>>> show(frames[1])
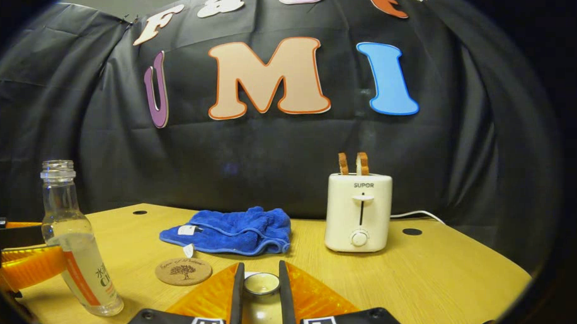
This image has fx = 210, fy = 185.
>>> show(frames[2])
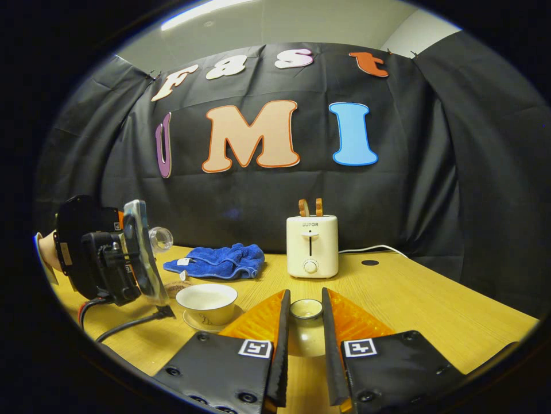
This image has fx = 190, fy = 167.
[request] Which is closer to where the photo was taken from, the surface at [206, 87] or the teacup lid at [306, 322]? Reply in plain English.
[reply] The teacup lid at [306, 322], I think.
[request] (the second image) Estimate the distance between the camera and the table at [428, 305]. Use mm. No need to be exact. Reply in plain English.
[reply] I'd estimate 189 millimeters.
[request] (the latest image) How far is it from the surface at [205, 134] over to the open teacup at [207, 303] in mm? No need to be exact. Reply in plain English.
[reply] It's about 747 millimeters.
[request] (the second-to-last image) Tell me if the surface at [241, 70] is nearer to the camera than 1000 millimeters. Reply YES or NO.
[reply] YES
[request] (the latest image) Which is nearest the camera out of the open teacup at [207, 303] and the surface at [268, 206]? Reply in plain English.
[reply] Should be the open teacup at [207, 303].
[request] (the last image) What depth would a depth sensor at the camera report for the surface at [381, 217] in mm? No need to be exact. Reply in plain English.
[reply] Close to 599 millimeters.
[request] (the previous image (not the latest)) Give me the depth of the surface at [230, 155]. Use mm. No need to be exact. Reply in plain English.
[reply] Somewhere near 646 millimeters.
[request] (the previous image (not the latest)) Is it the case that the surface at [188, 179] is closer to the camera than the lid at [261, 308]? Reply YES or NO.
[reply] NO
